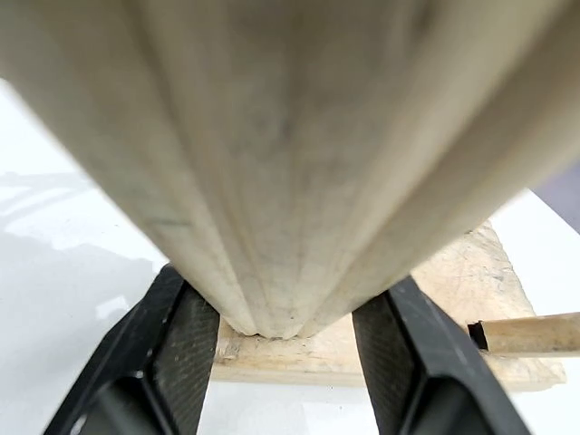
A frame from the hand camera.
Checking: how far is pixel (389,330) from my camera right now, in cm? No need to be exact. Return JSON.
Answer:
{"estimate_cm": 6}
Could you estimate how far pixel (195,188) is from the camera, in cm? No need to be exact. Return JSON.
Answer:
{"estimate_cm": 4}
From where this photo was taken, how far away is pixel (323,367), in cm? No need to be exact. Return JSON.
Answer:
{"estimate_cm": 10}
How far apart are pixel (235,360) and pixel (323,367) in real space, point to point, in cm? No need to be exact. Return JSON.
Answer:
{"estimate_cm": 3}
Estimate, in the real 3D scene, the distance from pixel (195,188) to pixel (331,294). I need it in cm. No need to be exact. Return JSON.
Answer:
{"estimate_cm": 4}
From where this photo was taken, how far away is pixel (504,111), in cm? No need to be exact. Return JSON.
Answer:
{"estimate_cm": 3}
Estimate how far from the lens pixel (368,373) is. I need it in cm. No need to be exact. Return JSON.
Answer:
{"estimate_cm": 7}
